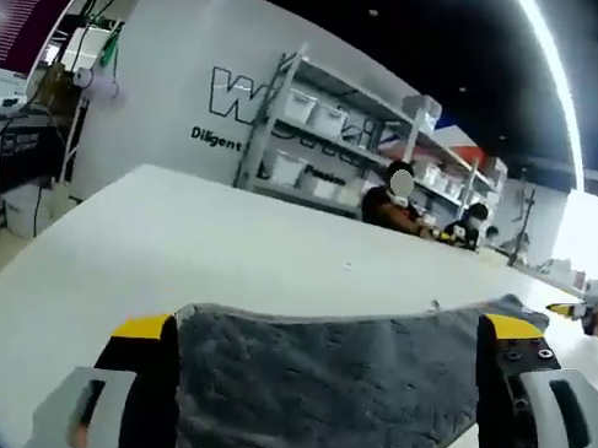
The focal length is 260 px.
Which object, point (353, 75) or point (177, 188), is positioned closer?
point (177, 188)

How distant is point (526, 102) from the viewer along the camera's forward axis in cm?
211.6

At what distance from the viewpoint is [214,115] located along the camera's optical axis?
2.30 metres

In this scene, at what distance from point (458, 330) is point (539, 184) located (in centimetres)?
650.3

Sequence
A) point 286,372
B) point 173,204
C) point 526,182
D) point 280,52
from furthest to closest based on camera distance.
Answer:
point 526,182 > point 280,52 > point 173,204 > point 286,372

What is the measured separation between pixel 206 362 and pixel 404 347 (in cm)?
19.0

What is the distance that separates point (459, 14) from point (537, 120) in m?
2.23

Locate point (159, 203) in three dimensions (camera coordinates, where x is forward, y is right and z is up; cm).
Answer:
(45.7, -27.6, 3.6)

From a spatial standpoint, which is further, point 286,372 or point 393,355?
point 393,355

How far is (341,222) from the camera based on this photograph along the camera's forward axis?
0.99m

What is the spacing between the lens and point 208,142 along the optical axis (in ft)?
7.75

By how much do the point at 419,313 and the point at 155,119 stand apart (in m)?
2.54

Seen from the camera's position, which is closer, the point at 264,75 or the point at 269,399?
the point at 269,399

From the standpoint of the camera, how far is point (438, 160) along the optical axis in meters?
3.66

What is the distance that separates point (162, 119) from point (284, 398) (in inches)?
100.79

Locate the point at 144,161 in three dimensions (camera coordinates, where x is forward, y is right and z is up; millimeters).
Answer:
(2126, -1498, 562)

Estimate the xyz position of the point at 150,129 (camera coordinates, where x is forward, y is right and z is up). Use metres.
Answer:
(2.047, -1.423, 0.848)

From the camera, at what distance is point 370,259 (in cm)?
57.6

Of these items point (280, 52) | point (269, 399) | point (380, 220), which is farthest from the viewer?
point (280, 52)

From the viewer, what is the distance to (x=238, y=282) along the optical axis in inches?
11.32

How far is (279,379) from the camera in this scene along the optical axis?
157mm

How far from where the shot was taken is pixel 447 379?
184 mm

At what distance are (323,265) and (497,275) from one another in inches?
38.22
